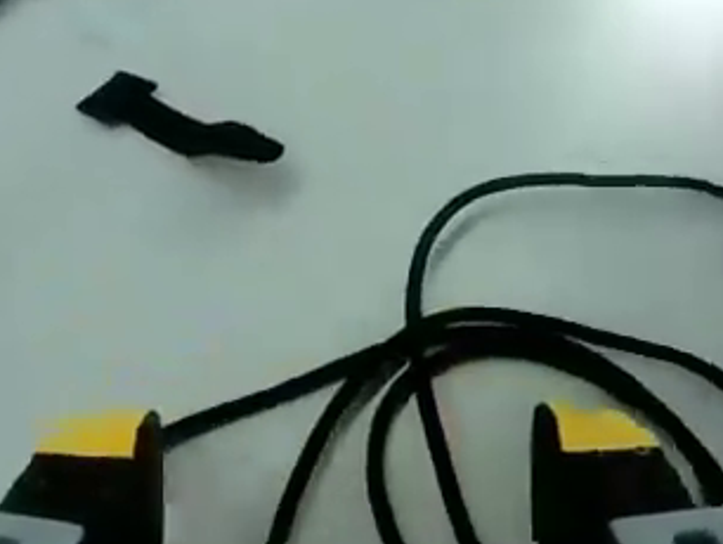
Operator: checking depth order, pixel 710,251 or pixel 435,100 nearer the camera?
Robot: Pixel 710,251.
Operator: Do you think pixel 119,5 or pixel 331,86 is closer to the camera?
Robot: Pixel 331,86.
Operator: Camera-to-pixel 383,370 range? A rough figure will do. Write numbers in words.
Robot: Fourteen centimetres.
Operator: Pixel 435,100 to pixel 119,5, how far? A rough figure will do. Write numbers in words.
Robot: Twenty-seven centimetres.
Operator: Give me the range from the camera to pixel 405,46. A rough figure will do. Write numbers in words.
Robot: Twenty-four centimetres.
Operator: Estimate depth: pixel 419,34. A rough figure will do. Write numbers in words.
Robot: Twenty-five centimetres.
Operator: Distance, pixel 710,251 to pixel 383,370? A rough figure will do. Write numbers in words.
Robot: Thirteen centimetres.
